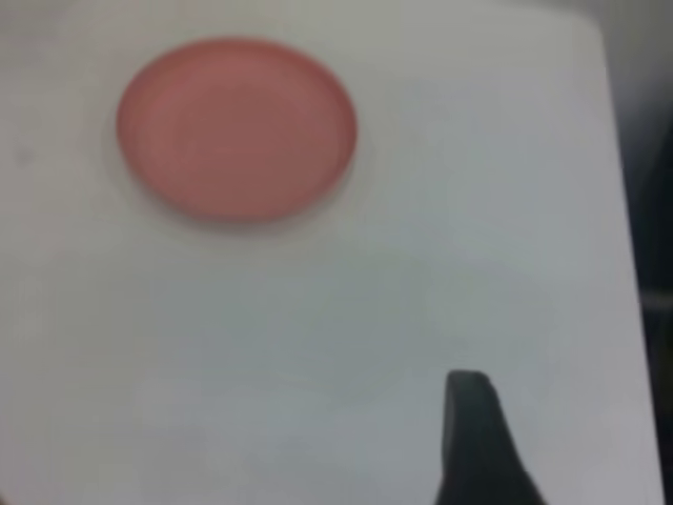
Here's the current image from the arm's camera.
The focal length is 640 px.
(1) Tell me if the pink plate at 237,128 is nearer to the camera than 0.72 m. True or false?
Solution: true
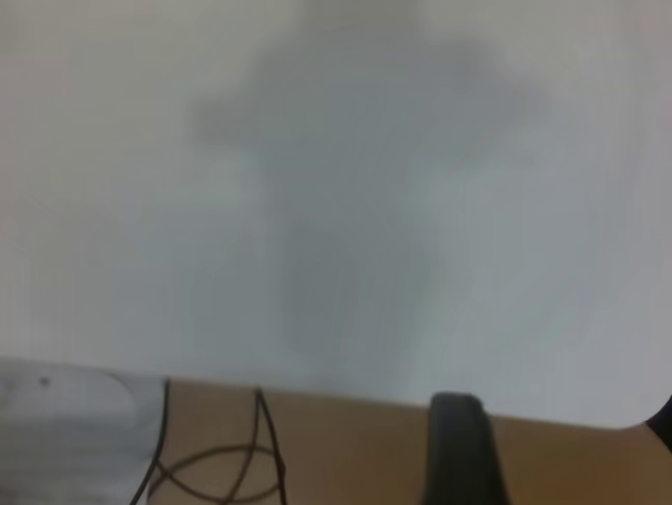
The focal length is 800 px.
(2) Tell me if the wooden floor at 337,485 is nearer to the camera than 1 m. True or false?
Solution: true
